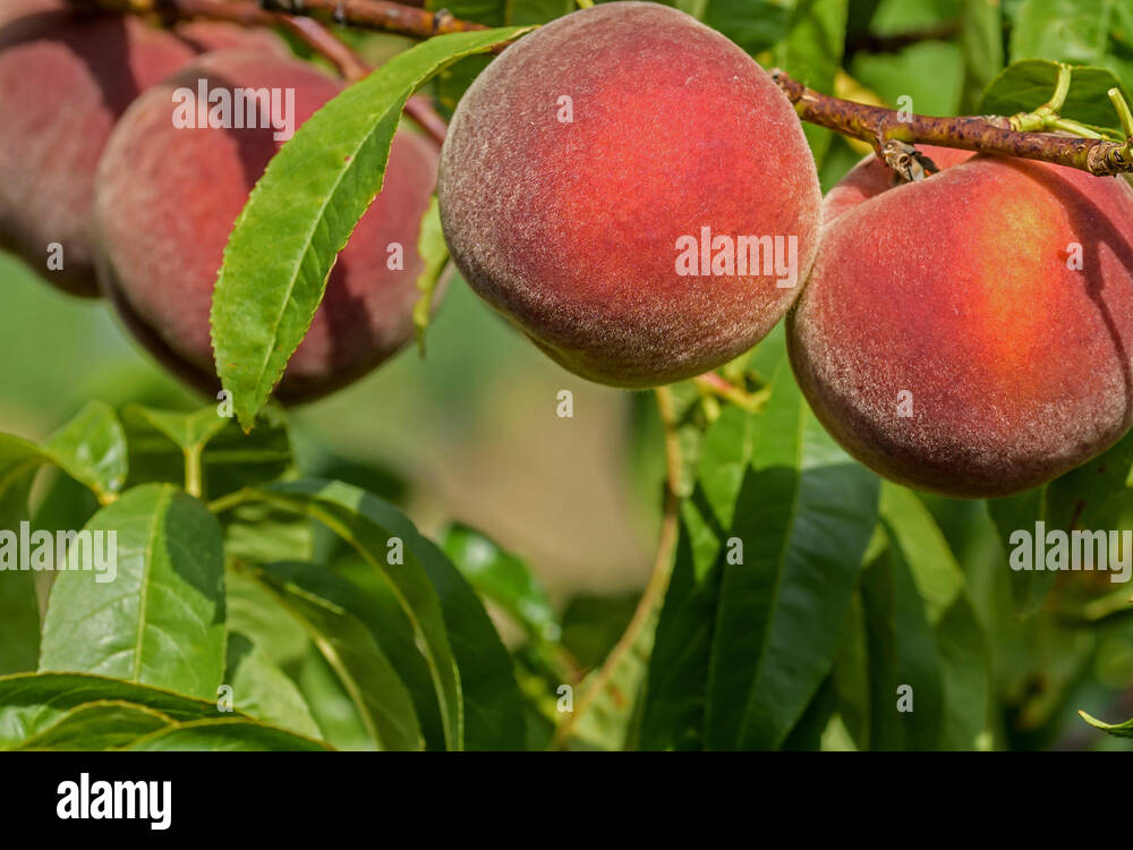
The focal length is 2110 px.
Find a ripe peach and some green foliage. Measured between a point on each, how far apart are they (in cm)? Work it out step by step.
Ripe peach: pixel (629, 194), depth ≈ 37.4 cm
Green foliage: pixel (311, 219), depth ≈ 38.5 cm
Offset in the image plane ≈ 5.9 cm
Depth offset = 38.5 - 37.4 = 1.1 cm
Distance = √(offset in the image plane² + depth offset²) = √(5.9² + 1.1²) = 6.0 cm
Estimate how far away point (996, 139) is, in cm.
39.1
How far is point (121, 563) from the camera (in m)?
0.433
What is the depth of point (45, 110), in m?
0.541
